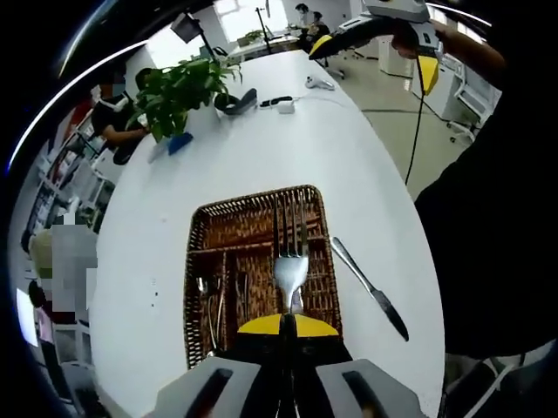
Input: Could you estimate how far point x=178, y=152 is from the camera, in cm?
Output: It's roughly 55.8 cm from the lens.
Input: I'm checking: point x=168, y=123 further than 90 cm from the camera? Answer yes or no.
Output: no
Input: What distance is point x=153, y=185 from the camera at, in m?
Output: Its depth is about 0.515 m.
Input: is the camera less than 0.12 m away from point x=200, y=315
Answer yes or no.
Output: no
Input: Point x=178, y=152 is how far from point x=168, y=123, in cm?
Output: roughly 15.6 cm
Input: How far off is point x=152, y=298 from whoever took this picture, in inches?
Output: 13.0 in from the camera.
